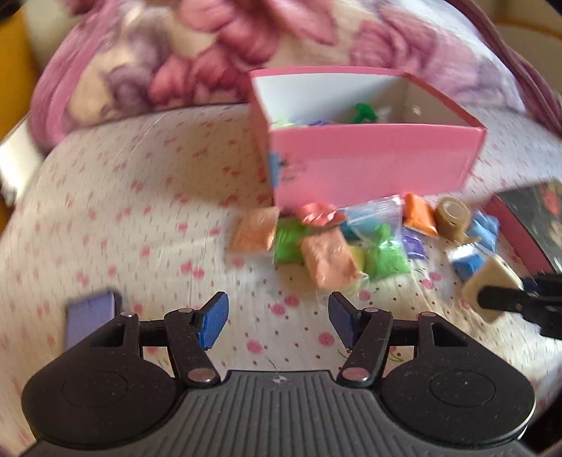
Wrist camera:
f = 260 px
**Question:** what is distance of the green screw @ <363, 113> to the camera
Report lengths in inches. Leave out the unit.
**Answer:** 15.5

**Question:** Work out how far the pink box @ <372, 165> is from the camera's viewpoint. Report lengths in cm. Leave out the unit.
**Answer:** 25.4

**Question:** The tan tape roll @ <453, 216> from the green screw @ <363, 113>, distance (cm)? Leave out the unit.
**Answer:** 23.9

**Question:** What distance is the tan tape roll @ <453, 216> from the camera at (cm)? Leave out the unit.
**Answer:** 25.1

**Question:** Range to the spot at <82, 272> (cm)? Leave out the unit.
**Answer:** 25.1

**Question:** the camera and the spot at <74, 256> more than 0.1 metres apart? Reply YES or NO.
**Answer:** YES

